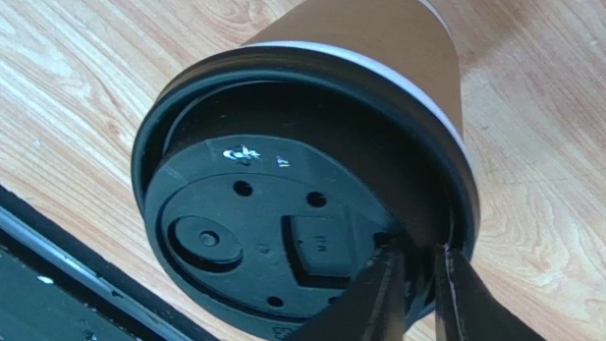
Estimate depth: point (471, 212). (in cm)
15 centimeters
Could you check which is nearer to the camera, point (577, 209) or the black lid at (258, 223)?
The black lid at (258, 223)
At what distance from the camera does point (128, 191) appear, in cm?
32 centimeters
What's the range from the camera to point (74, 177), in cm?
32 centimeters
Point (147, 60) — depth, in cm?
27 centimeters
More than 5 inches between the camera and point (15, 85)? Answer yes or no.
Yes
